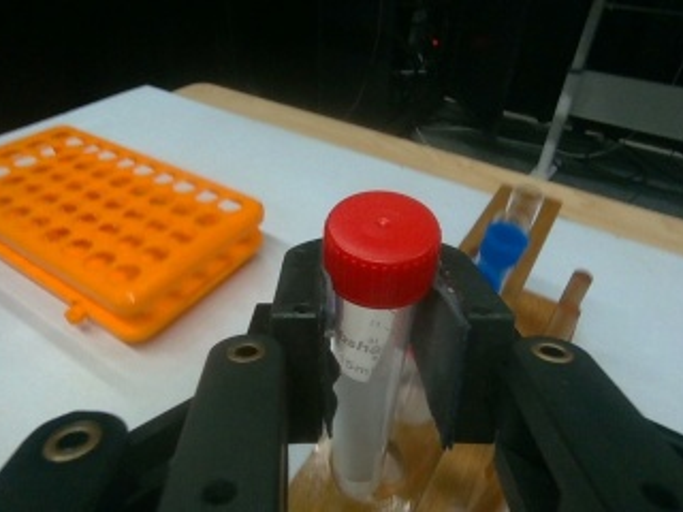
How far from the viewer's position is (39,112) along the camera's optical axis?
1.091 meters

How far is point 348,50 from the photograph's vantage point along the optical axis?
59.64 inches

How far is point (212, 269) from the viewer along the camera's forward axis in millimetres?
307

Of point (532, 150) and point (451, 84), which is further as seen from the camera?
point (451, 84)

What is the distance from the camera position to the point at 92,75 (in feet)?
3.948

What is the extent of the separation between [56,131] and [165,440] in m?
0.437

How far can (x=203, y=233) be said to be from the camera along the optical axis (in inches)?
11.51

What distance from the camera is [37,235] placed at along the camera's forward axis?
0.933 feet

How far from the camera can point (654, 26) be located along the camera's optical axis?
152.9 cm

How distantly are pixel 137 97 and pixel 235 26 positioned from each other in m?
1.136

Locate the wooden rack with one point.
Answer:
(556, 310)

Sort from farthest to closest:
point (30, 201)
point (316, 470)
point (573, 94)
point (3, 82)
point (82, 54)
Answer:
point (573, 94) → point (82, 54) → point (3, 82) → point (30, 201) → point (316, 470)

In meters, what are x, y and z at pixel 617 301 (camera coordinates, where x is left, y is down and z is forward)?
(-0.191, 0.032, 0.327)

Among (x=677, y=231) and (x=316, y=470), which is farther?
(x=677, y=231)

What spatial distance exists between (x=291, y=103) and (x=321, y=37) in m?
0.258

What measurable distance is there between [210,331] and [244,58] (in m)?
1.564

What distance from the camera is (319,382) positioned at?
76 millimetres

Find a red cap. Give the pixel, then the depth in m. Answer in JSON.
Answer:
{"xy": [383, 248], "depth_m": 0.076}

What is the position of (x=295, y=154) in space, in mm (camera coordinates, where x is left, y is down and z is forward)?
(49, -106, 482)
